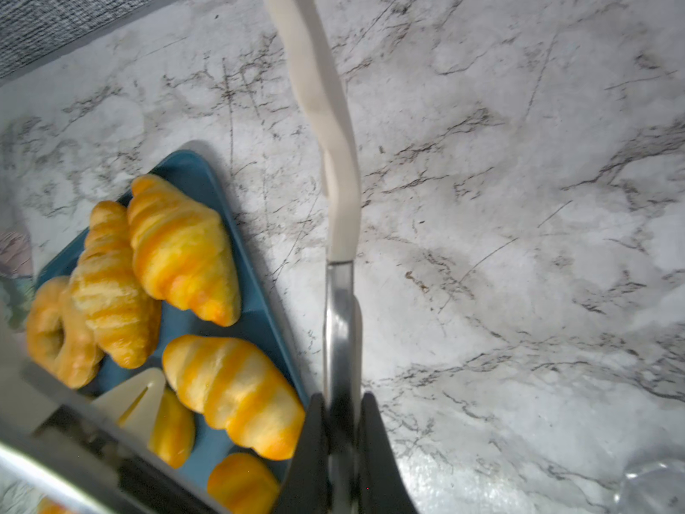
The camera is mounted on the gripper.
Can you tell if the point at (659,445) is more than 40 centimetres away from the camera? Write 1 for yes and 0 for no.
0
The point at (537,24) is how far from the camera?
17.8 centimetres.
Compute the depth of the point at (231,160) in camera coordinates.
25.5 centimetres.
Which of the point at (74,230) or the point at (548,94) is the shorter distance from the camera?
The point at (548,94).
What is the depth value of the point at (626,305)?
16.2 centimetres.
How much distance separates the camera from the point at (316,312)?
22.6 centimetres.
